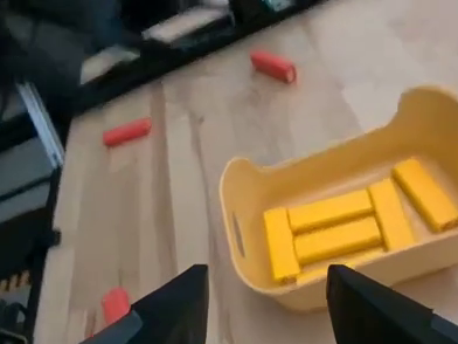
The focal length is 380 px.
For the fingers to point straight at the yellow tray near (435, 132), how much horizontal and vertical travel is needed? 0.16 metres right and 0.01 metres up
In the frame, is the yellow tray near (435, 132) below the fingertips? no
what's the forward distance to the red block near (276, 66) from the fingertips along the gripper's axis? approximately 0.44 metres
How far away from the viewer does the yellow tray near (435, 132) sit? approximately 0.32 metres
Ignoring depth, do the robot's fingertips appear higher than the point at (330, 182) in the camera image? no
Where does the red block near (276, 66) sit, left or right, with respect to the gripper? right
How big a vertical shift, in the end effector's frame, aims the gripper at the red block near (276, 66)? 0.06 metres up
